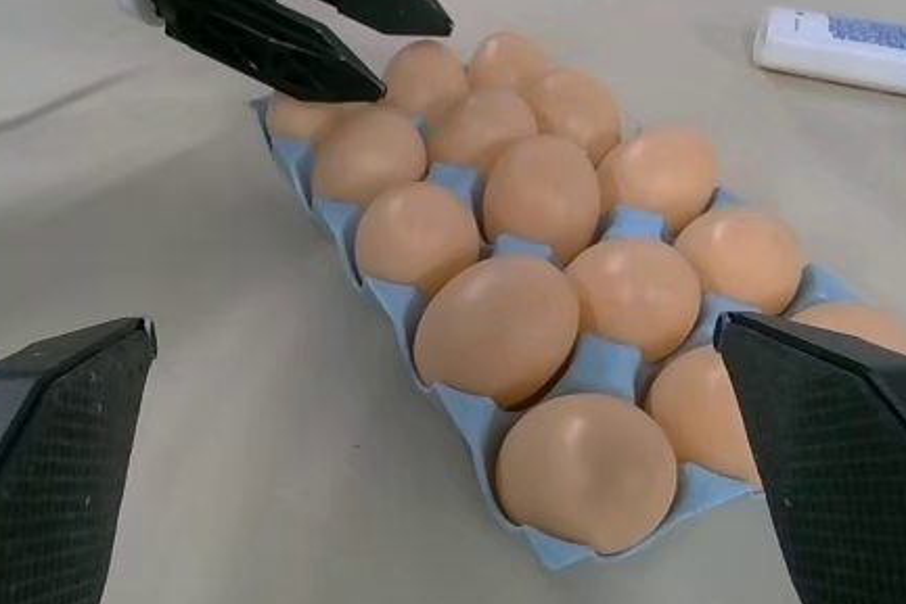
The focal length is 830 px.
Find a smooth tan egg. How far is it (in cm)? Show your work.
Pixel: (542, 193)
Endpoints: (488, 176), (599, 213)
Size in pixels = √((599 − 488)² + (213 − 176)²) = 117 px
True size ≈ 4.3 cm
Distance from the camera = focal length × true size ÷ size in pixels = 830 × 4.3 ÷ 117 = 30.5 cm
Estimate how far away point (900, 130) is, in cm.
43.9
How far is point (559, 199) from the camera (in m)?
0.290
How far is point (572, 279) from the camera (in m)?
0.266
